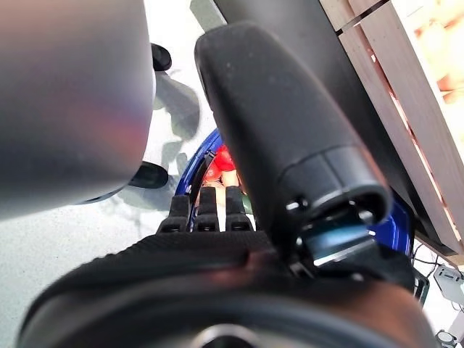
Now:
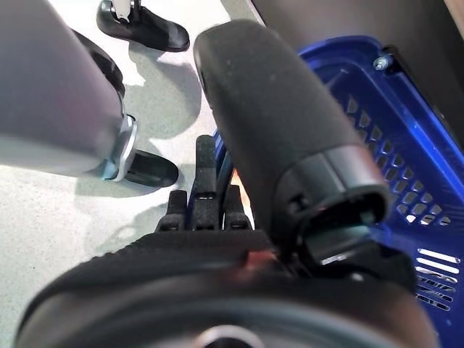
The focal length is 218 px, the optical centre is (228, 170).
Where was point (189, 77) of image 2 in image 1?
[172, 92]
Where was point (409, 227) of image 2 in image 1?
hidden
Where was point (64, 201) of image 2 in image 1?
[77, 203]
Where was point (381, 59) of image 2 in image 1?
hidden
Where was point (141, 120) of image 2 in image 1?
hidden
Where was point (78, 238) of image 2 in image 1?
[91, 231]
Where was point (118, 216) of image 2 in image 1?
[122, 212]
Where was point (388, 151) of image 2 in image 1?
hidden
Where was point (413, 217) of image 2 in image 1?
hidden
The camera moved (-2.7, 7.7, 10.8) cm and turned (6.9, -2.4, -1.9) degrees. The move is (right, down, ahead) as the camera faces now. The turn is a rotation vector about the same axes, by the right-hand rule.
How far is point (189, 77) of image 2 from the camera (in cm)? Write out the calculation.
Match in image 1: (172, 92)
Lens distortion: small
With the camera's turn undone = (172, 92) rotated by (-6.9, 2.4, 1.9) degrees = (185, 120)
Parallax in y = 120 − 77 = 43 px
Pixels from centre = 120 − 170 = -50 px
Depth = (focal length × move down − pixels from centre × move ahead) / parallax = (218 × 7.7 − (-50) × 10.8) / 43 = (1678.6 − (-540)) / 43 = 2218.6 / 43 = 51.6 cm
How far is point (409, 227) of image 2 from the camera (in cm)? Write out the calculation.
Match in image 1: hidden, so can't triangulate
Estimated depth ≈ 35.7 cm
